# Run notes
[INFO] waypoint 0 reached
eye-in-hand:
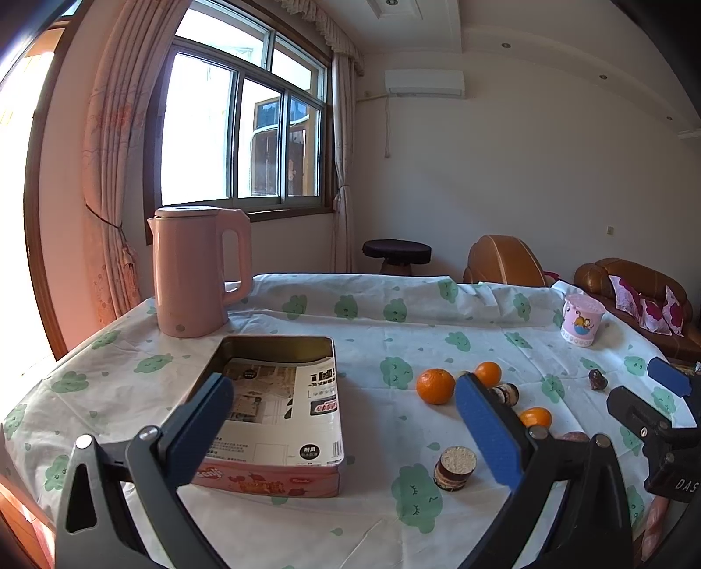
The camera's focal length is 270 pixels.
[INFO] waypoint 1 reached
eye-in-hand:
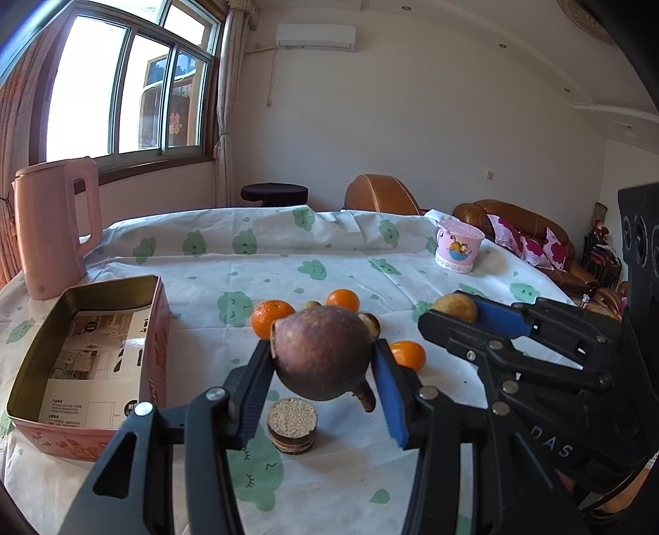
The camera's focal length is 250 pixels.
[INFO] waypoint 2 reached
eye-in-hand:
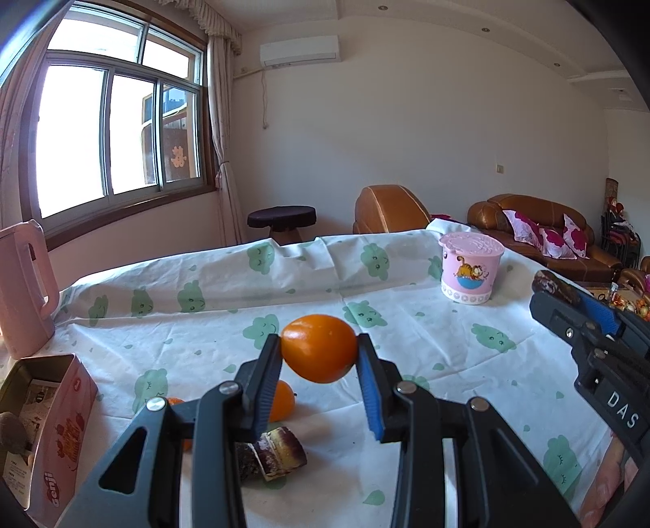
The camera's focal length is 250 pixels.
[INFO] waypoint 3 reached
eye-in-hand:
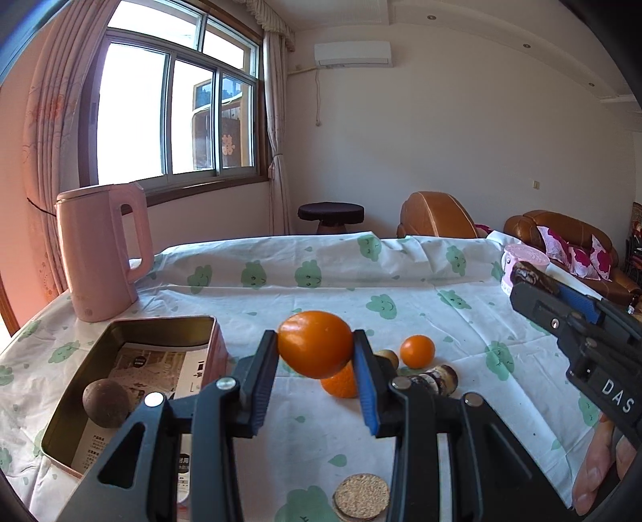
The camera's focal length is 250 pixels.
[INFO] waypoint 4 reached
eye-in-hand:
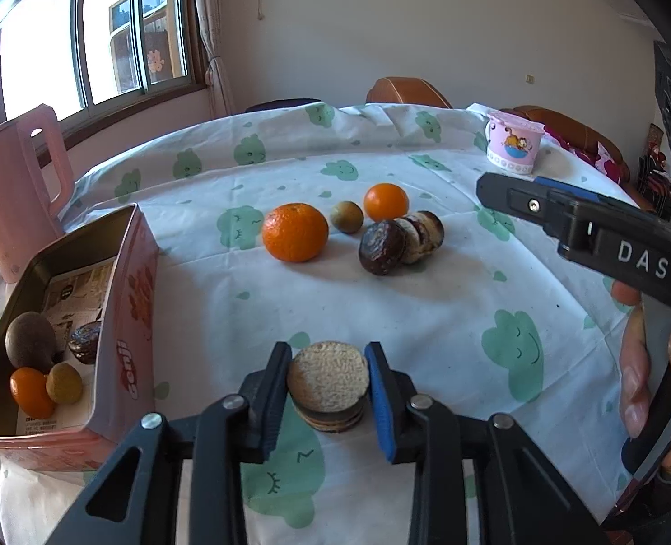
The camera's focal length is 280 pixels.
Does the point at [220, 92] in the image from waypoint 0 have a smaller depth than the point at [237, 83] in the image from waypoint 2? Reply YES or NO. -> YES
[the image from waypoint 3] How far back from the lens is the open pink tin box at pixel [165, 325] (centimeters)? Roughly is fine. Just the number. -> 24
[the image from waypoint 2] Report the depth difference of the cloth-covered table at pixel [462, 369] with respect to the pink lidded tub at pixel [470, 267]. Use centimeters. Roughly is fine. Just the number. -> -9
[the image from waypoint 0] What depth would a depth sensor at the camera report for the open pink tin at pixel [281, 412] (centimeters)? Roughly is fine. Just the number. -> 27
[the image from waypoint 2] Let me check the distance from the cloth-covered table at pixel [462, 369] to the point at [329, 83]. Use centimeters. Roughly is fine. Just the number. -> 264
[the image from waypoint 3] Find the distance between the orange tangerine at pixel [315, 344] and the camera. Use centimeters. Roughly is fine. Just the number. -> 11
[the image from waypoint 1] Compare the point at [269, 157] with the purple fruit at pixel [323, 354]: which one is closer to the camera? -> purple fruit at pixel [323, 354]
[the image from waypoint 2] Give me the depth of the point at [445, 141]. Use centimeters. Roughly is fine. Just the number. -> 202
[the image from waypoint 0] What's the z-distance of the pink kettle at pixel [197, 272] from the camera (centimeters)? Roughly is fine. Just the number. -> 40
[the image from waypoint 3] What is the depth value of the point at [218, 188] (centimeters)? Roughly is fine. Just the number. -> 162
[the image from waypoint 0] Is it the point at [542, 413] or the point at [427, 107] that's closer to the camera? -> point at [542, 413]
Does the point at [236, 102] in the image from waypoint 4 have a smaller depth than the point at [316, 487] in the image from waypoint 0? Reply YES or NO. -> NO
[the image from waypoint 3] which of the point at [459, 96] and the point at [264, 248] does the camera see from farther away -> point at [459, 96]
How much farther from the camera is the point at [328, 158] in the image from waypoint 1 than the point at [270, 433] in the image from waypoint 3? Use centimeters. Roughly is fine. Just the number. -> 217
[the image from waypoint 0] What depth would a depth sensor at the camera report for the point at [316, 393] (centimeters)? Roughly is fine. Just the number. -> 30
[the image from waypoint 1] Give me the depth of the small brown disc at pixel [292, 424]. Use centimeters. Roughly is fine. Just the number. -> 14
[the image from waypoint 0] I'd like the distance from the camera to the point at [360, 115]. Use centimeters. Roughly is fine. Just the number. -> 232
